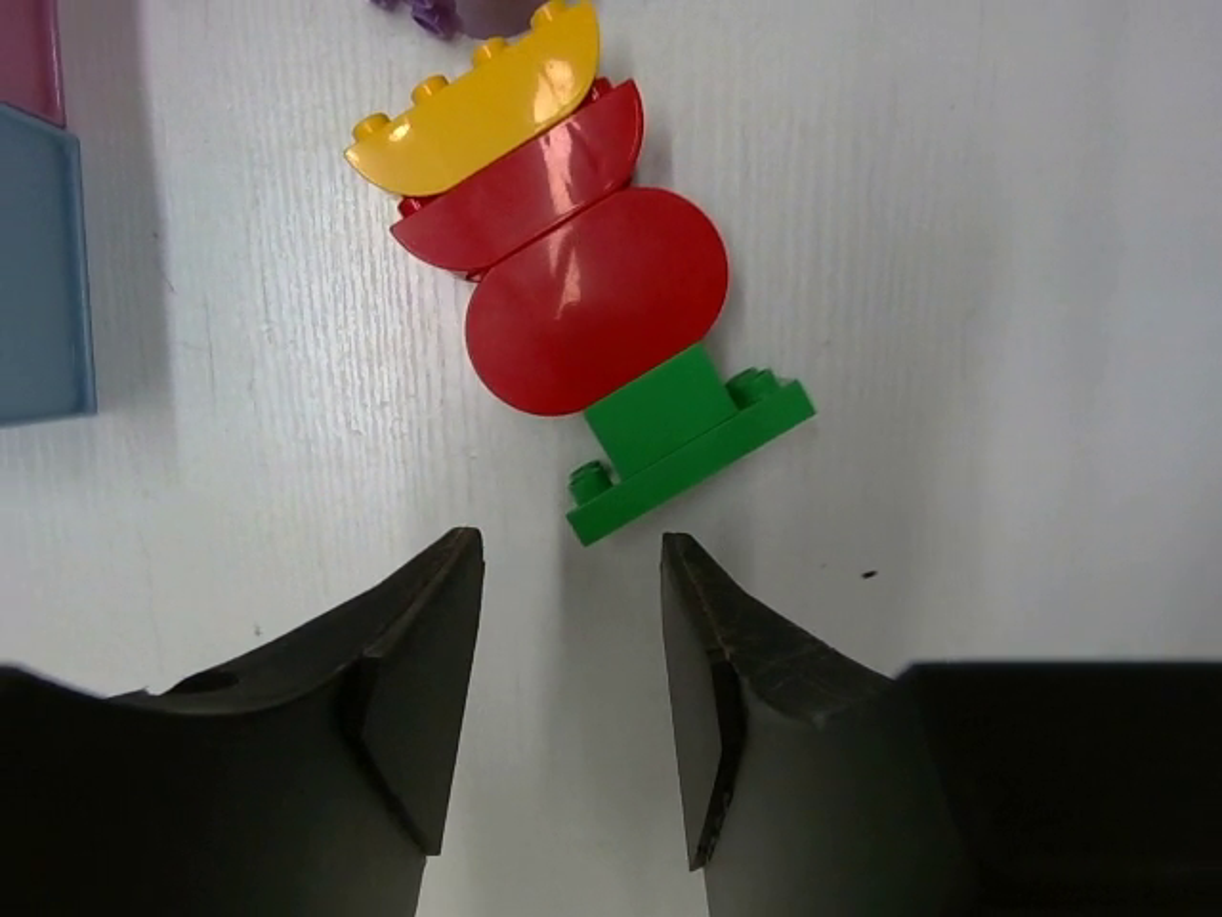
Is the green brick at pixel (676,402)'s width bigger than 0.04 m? no
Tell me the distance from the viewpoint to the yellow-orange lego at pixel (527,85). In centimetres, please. 16.4 cm
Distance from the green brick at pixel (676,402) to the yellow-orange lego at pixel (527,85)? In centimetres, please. 7.8 cm
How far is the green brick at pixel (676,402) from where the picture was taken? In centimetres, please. 17.5 cm
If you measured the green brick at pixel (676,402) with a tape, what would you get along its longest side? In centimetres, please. 3.2 cm
